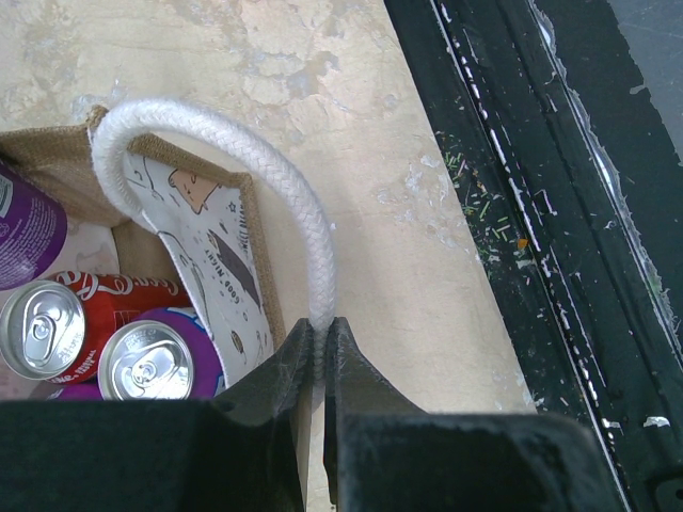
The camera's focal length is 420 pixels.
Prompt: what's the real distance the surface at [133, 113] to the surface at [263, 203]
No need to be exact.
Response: Around 0.21 meters, point to point.

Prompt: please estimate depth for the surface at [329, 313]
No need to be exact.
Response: Estimated at 0.13 meters.

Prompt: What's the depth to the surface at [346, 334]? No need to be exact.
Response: The surface at [346, 334] sits about 0.13 meters away.

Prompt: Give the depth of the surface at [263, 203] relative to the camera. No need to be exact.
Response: 0.33 meters.

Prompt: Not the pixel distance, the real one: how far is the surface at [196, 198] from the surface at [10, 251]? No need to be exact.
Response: Approximately 0.09 meters.

